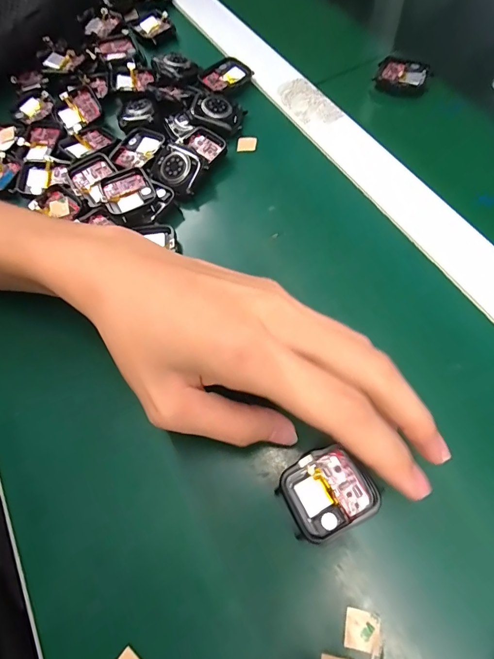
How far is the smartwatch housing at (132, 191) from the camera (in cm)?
27.2
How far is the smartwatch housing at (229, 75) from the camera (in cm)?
32.7
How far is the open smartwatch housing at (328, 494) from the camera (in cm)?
18.4
